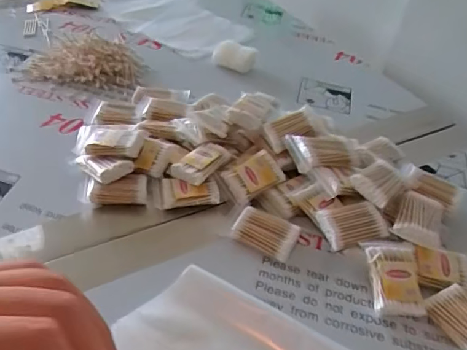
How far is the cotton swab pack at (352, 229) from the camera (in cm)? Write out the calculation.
Edges: (322, 233), (382, 216)
Actual size: about 7.5 cm
Apparent size = sqrt((382 - 322)^2 + (233 - 216)^2) = 62 px
Focal length: about 450 px
Depth = focal length * actual size / apparent size = 450 * 7.5 / 62 = 54.4 cm
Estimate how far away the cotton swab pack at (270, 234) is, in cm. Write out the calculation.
Edges: (236, 218), (293, 247)
Actual size: about 7.8 cm
Apparent size = sqrt((293 - 236)^2 + (247 - 218)^2) = 64 px
Depth = focal length * actual size / apparent size = 450 * 7.8 / 64 = 54.8 cm
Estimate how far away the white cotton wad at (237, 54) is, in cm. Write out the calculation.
Edges: (213, 49), (255, 63)
Actual size: about 8.4 cm
Apparent size = sqrt((255 - 213)^2 + (63 - 49)^2) = 44 px
Depth = focal length * actual size / apparent size = 450 * 8.4 / 44 = 85.9 cm
